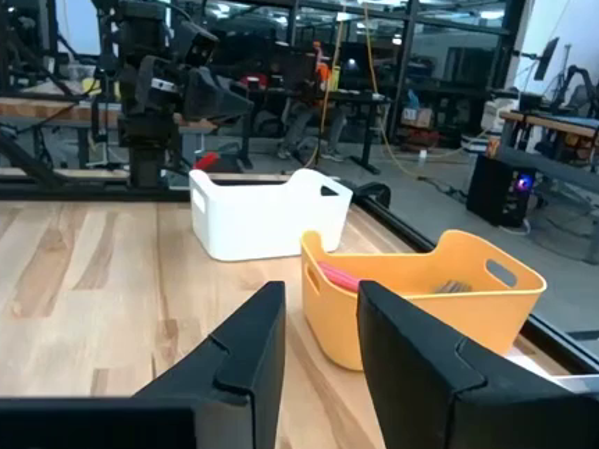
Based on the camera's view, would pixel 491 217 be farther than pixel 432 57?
No

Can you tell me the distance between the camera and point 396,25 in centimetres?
490.4

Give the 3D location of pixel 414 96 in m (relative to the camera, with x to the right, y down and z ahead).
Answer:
(1.314, -1.460, 5.229)

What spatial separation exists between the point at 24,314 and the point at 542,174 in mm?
3879

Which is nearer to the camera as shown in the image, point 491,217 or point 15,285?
point 15,285

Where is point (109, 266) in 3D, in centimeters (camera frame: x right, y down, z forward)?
(-21.2, 4.6, 50.0)

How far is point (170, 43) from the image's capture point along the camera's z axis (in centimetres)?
58.0

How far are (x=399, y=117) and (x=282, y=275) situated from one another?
16.547 feet

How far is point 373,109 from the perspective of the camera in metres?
5.020

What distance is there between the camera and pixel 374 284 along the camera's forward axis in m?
0.105

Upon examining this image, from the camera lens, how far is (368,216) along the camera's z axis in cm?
76.9

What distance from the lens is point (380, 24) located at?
4.861m

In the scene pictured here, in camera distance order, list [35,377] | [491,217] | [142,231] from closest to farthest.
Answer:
1. [35,377]
2. [142,231]
3. [491,217]

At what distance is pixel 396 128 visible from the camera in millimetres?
5320

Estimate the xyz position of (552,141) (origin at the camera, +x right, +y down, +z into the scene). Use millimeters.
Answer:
(2037, -672, 3695)

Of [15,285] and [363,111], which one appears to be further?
[363,111]

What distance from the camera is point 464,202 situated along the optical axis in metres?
4.039

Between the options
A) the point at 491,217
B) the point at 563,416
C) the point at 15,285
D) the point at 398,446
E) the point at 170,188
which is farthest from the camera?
the point at 491,217

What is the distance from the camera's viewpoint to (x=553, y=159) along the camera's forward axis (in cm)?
364.0

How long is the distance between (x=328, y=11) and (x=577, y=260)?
3315 millimetres

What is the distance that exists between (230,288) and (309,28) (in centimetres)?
472.3

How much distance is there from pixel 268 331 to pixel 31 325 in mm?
386

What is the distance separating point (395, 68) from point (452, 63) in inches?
27.32
